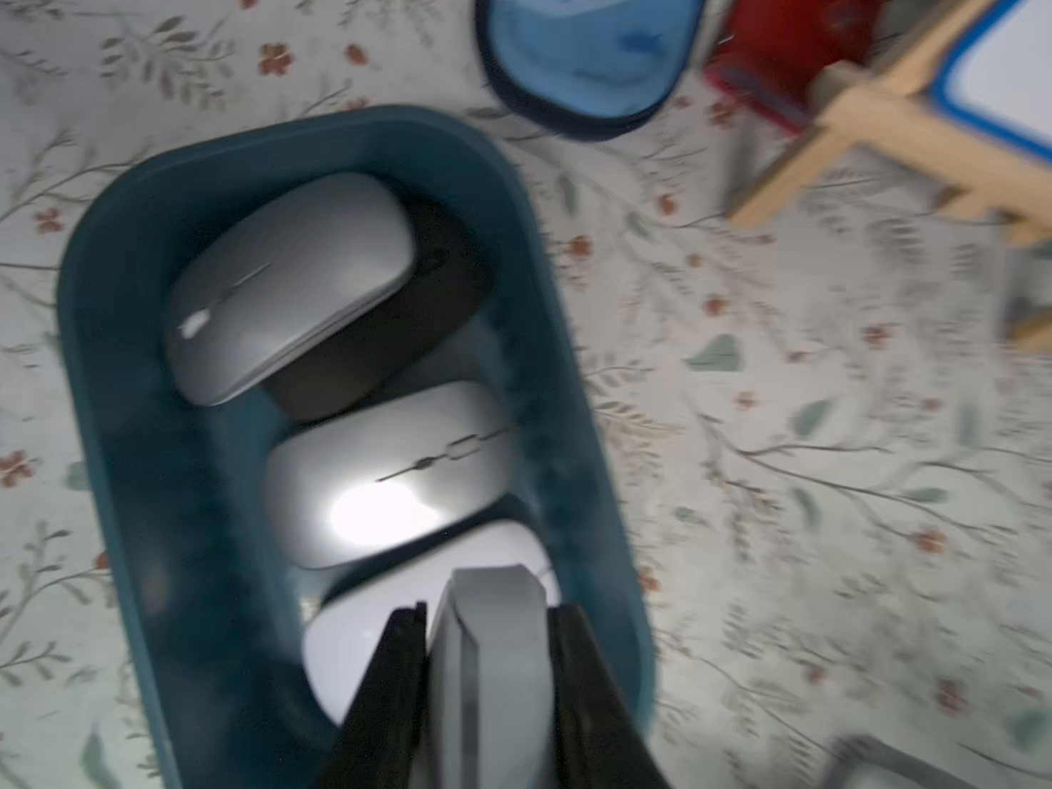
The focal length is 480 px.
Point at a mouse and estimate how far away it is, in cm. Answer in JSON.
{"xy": [291, 275], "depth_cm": 17.7}
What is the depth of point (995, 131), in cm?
18.3
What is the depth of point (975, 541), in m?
0.262
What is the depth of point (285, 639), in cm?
20.9
